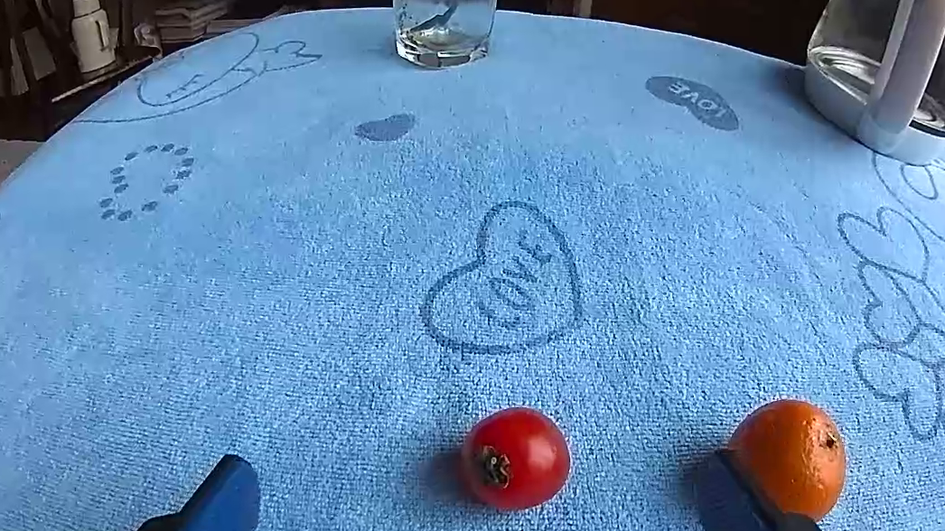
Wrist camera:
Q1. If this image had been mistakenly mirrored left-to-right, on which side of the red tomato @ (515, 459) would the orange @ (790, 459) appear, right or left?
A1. left

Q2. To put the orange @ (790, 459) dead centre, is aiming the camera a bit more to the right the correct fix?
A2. yes

